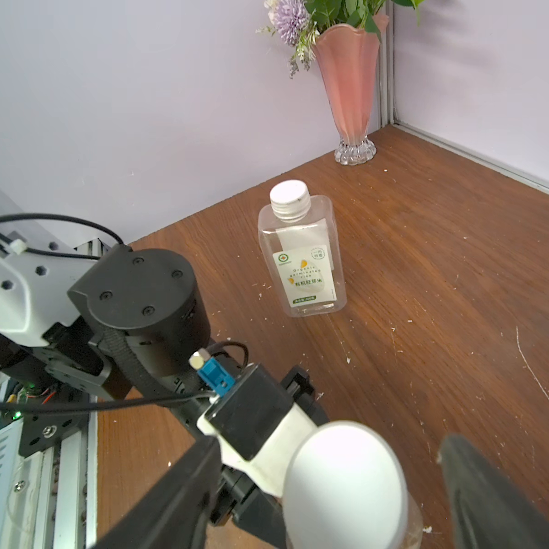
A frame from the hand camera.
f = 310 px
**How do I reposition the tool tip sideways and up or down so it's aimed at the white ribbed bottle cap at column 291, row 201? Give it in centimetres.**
2.8 cm left; 1.5 cm up

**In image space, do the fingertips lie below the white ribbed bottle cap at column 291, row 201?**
yes

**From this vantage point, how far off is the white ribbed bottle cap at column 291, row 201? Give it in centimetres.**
30.3 cm

